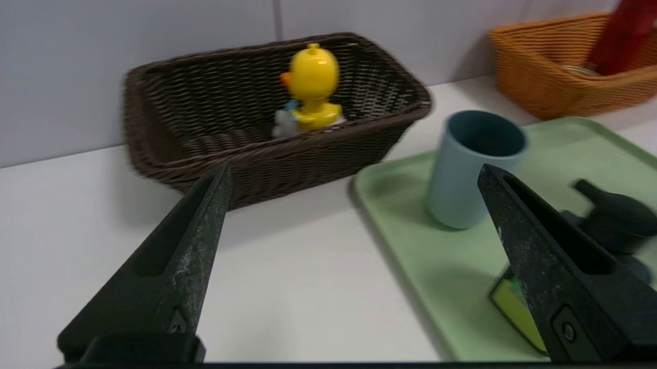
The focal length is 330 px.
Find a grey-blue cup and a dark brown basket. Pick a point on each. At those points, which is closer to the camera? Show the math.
Grey-blue cup: pixel (484, 140), depth ≈ 32.1 cm
Dark brown basket: pixel (204, 98), depth ≈ 41.2 cm
Depths: 32.1 < 41.2
Closer: grey-blue cup
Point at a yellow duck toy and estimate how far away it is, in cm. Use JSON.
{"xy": [309, 113], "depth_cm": 37.7}
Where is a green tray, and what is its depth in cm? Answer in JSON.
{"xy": [450, 263], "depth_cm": 31.2}
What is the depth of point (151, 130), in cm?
34.7
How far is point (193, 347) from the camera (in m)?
0.06
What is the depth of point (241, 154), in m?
0.28
